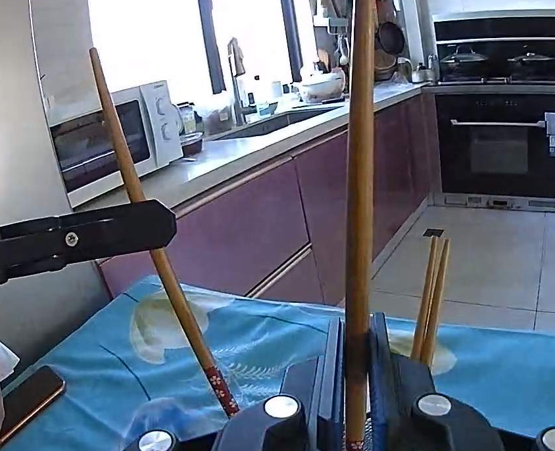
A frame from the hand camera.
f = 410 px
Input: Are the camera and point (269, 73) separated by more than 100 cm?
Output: Yes.
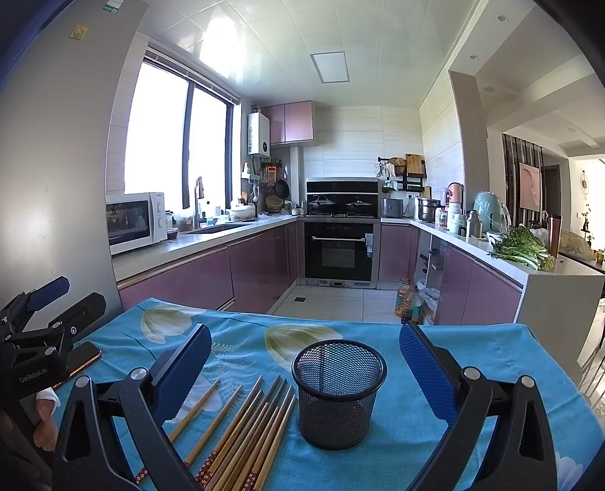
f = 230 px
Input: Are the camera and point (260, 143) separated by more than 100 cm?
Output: Yes.
